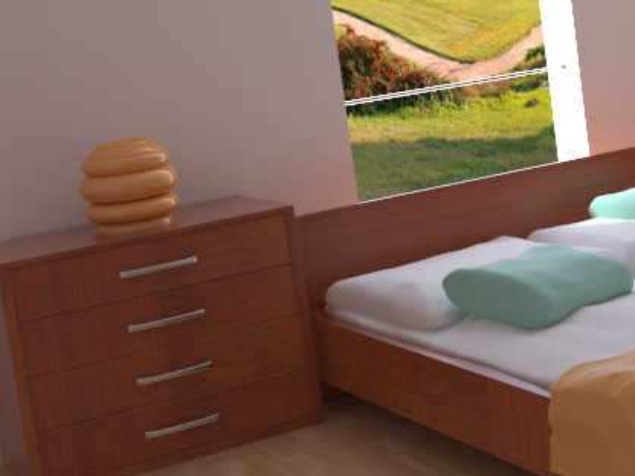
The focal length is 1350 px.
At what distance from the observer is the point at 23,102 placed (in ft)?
12.4

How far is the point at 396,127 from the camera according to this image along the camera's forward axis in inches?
260

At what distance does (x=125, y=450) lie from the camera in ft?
11.8

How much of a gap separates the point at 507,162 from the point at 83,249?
12.1ft

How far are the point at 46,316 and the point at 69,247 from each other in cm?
18

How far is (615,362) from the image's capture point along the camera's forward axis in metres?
2.81

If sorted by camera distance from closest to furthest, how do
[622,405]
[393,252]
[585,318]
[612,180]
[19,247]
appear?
[622,405], [585,318], [19,247], [393,252], [612,180]

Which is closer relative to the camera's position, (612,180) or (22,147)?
(22,147)

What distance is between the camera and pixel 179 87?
3978 mm

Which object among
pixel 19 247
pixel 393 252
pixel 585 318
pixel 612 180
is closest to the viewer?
pixel 585 318

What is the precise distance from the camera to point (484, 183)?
4149 millimetres

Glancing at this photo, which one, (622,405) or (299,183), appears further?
(299,183)

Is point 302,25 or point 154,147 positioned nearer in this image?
point 154,147

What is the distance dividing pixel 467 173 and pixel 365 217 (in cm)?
284

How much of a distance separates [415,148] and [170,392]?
3.27 m

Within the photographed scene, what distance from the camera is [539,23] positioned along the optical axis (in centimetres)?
674

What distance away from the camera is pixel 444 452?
342cm

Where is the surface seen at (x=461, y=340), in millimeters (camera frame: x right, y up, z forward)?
(345, -245, 3242)

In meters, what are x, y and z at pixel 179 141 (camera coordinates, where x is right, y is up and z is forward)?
(-0.41, 0.29, 3.99)

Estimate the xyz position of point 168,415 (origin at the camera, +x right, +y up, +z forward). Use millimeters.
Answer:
(-392, -468, 3625)

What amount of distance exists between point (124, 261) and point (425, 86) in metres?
3.36

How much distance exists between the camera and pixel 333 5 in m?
6.43

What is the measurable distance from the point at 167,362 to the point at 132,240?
0.34 metres
